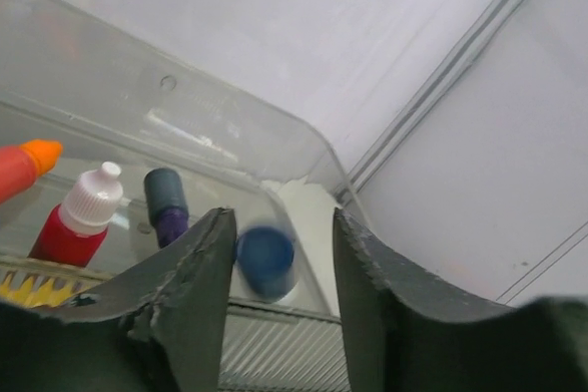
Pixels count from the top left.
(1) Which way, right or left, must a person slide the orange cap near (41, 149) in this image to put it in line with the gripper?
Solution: right
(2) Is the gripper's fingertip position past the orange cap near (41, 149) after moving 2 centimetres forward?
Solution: no
